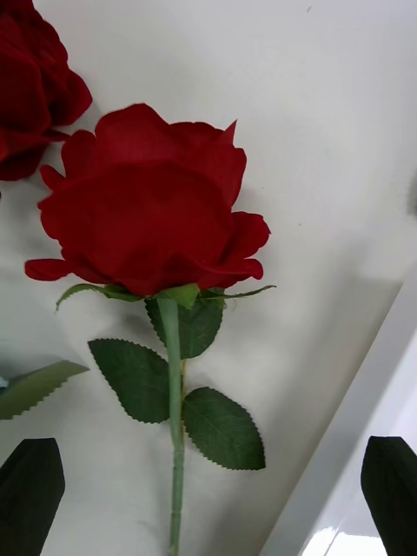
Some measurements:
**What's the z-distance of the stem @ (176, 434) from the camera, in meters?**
0.164 m

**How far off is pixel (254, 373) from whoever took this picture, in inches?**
7.1 in

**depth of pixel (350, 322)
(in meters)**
0.180 m

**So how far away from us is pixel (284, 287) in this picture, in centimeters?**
17.7 cm

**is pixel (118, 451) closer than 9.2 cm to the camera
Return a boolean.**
false

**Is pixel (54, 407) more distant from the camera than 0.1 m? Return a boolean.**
true

